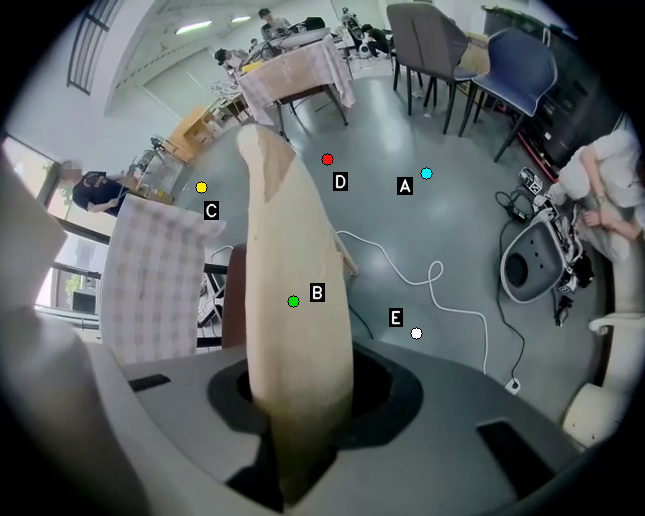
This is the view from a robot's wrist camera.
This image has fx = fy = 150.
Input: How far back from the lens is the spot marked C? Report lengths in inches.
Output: around 66.5 inches
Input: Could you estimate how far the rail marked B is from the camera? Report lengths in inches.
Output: around 2.0 inches
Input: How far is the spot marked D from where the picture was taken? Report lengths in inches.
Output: around 36.7 inches
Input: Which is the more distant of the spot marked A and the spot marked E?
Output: the spot marked A
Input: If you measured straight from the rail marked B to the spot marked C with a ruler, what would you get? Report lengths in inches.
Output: around 100.5 inches
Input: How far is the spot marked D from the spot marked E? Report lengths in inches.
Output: around 45.1 inches
